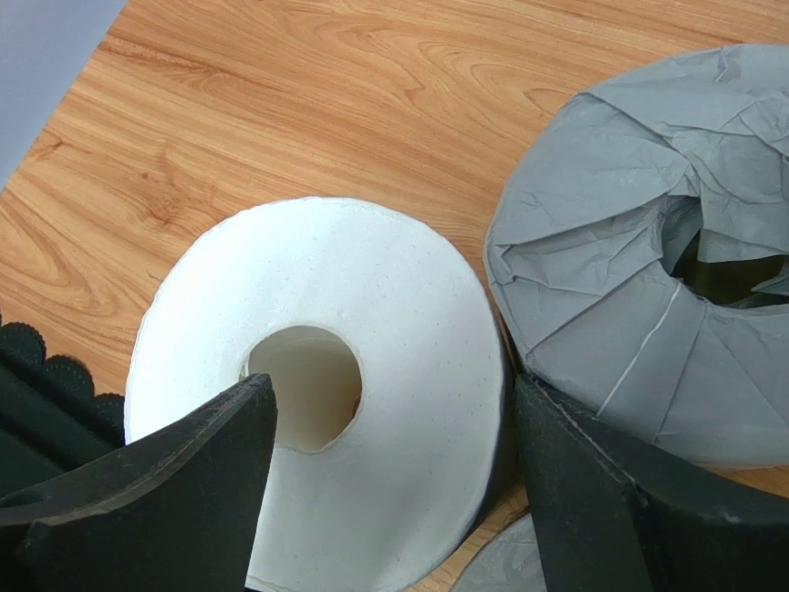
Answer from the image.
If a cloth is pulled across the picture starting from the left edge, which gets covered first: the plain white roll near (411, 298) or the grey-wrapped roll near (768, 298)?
The plain white roll.

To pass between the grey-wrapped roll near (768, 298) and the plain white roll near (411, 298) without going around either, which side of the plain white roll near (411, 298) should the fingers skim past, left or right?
Right.

